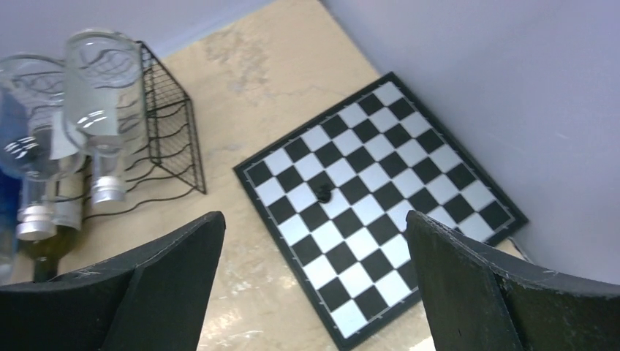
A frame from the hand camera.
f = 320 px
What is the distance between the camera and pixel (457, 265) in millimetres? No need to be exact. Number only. 105
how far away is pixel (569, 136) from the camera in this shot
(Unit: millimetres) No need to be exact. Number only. 319
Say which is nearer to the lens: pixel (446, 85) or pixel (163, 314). pixel (163, 314)
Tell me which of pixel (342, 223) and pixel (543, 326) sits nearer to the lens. pixel (543, 326)
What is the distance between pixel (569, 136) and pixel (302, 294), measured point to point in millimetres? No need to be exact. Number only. 374
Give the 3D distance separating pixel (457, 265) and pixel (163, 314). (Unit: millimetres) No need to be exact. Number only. 89
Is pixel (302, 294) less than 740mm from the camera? yes
